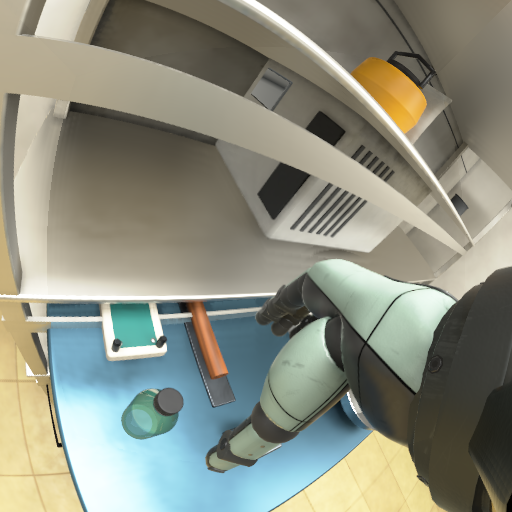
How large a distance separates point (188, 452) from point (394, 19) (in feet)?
5.41

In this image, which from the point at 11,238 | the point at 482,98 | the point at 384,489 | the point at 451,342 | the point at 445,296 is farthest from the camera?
the point at 384,489

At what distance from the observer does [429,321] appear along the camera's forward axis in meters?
0.06

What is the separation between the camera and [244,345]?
63.9 centimetres

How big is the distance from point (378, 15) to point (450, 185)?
2271 mm

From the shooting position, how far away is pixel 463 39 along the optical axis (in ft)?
1.81

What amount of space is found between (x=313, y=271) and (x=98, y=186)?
59.8 centimetres

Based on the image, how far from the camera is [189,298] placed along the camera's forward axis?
49.8 cm

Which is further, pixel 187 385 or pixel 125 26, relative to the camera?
pixel 125 26

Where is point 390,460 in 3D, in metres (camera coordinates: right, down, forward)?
(1.145, 1.741, 1.591)

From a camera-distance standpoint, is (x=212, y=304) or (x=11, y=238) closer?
(x=11, y=238)

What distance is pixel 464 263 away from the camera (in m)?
2.27

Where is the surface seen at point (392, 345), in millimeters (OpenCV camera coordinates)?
(34, 22, 58)

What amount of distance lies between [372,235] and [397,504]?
2.25m

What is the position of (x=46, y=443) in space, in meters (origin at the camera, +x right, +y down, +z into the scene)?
(-0.919, 0.823, 0.699)

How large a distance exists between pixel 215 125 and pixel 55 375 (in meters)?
0.48

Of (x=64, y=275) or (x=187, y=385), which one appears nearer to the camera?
(x=64, y=275)

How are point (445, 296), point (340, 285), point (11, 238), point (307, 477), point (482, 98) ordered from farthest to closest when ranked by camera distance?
point (482, 98) → point (307, 477) → point (11, 238) → point (340, 285) → point (445, 296)

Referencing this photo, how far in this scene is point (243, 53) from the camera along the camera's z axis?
0.76m

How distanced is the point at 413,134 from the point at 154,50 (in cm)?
101.0

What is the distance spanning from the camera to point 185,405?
458 millimetres

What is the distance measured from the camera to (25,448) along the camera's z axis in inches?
24.29

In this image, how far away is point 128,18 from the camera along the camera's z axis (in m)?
0.51
